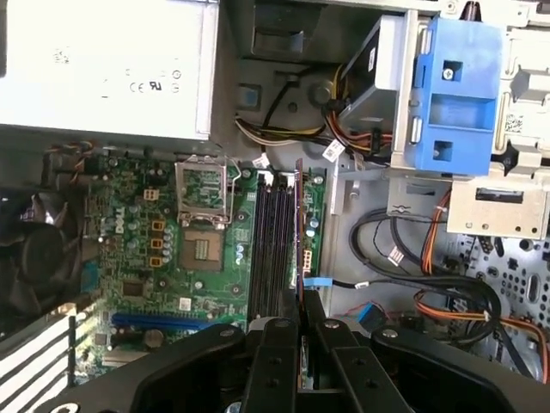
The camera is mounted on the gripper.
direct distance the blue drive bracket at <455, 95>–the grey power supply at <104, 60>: 197 mm
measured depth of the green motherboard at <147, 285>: 345 mm
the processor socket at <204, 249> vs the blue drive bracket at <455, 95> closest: the blue drive bracket
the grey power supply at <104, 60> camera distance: 189 mm
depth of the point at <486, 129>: 186 mm
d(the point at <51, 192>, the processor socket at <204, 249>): 143 mm
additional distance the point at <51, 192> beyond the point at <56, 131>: 39 mm
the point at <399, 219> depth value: 353 mm
